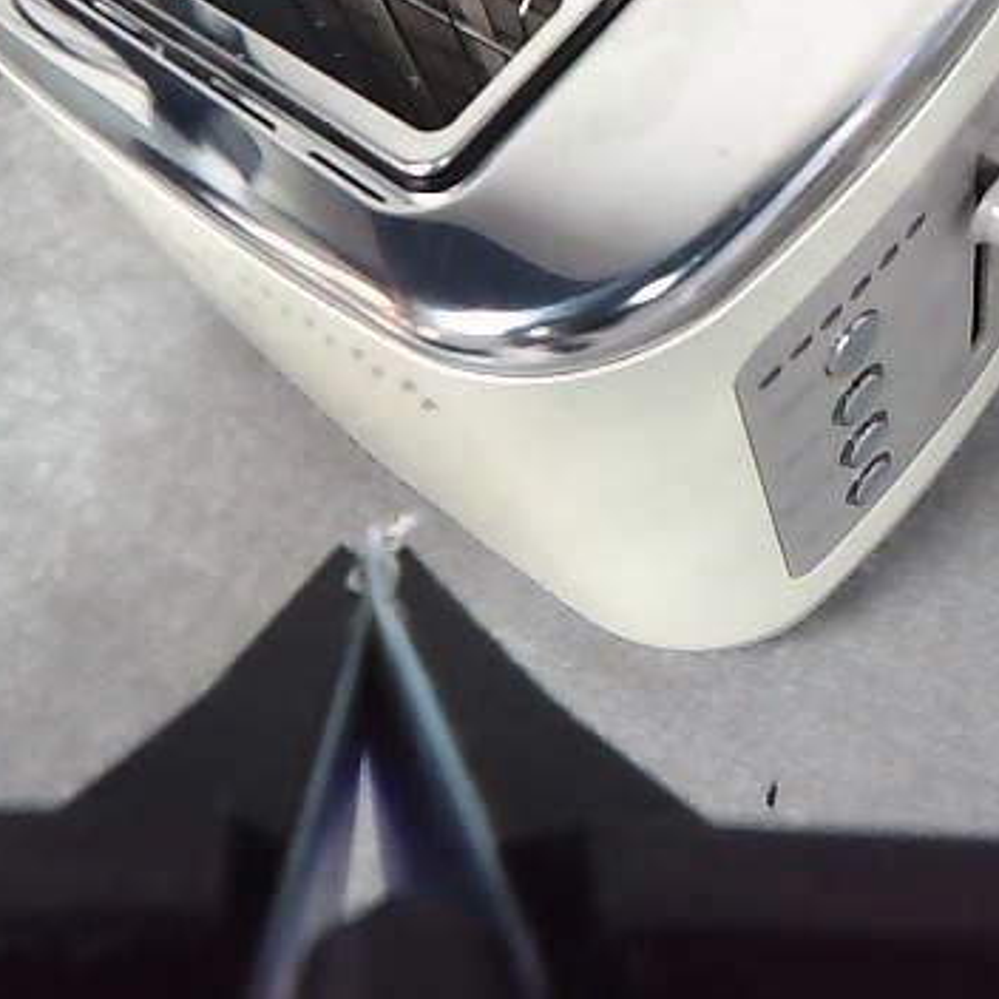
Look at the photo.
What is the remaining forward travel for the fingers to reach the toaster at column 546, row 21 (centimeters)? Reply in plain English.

The along-axis distance from the fingertips to the toaster at column 546, row 21 works out to 12.2 cm.

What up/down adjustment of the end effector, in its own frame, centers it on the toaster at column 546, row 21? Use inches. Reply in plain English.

The gripper's vertical error to the toaster at column 546, row 21, expressed in its own frame, is 1.6 in up.

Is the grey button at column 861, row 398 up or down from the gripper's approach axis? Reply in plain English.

For pointing at the grey button at column 861, row 398, the required vertical shift in the gripper frame is down.

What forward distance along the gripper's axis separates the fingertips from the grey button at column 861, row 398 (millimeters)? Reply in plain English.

The approach-axis offset between the TCP and the grey button at column 861, row 398 is 115 mm.

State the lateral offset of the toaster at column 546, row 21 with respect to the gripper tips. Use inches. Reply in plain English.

Measured left/right from the fingertips, the toaster at column 546, row 21 sits 1.1 in right.

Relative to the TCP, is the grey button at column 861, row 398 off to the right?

Yes.

